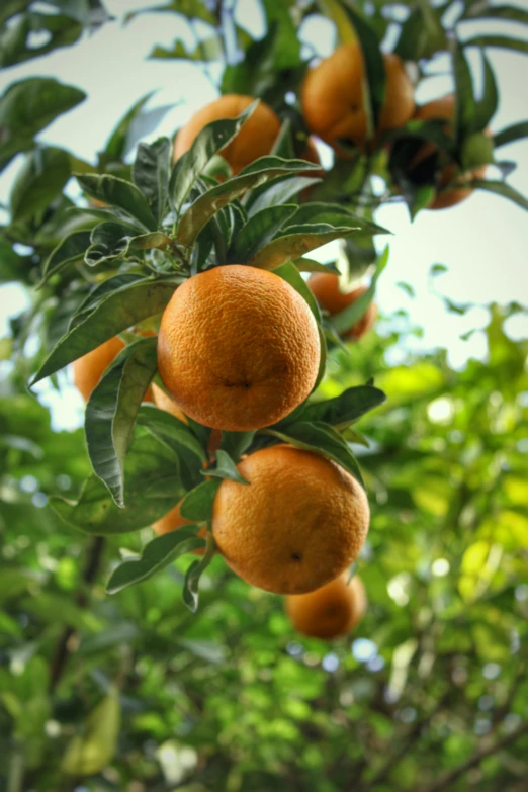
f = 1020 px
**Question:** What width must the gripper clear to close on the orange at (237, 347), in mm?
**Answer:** 73mm

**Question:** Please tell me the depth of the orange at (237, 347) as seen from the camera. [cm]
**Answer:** 45.2cm

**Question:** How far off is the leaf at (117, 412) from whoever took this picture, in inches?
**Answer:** 18.3in

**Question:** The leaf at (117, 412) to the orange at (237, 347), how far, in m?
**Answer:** 0.063m

